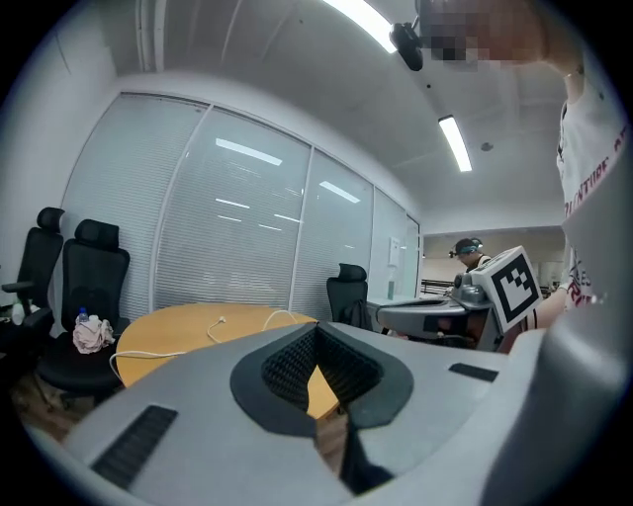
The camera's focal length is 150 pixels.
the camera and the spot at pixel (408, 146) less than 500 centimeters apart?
Yep
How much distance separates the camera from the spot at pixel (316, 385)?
~34 centimeters
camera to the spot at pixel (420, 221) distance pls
~312 centimeters
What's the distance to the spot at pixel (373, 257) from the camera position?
~192 centimeters
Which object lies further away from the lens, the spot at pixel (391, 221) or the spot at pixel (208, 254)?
The spot at pixel (391, 221)
